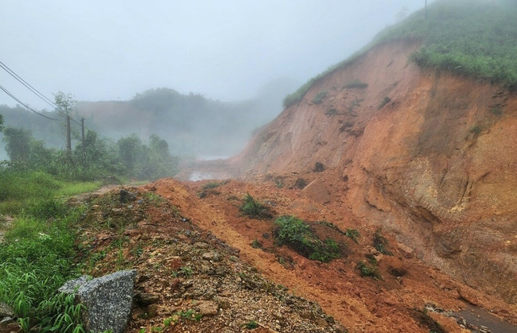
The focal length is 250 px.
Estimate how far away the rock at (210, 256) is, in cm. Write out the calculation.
Edges: (202, 256), (220, 256)
Real size ≈ 35.7 cm
Size in pixels = 220 - 202 = 18 px
Distance = focal length · real size / size in pixels = 250 · 35.7 / 18 = 495.8 cm
